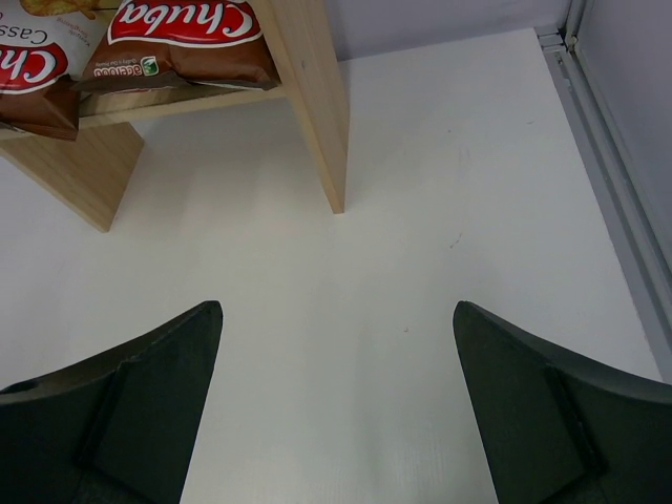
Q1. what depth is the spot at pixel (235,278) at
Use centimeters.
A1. It's about 55.4 centimeters away.

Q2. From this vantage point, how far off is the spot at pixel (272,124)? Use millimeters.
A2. It's about 695 millimeters away.

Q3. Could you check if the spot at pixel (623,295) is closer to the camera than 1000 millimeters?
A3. Yes

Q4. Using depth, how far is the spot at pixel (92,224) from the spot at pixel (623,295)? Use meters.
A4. About 0.723 meters.

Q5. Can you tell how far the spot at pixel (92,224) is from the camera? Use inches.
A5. I'd say 25.0 inches.

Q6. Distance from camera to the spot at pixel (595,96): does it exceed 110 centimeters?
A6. No

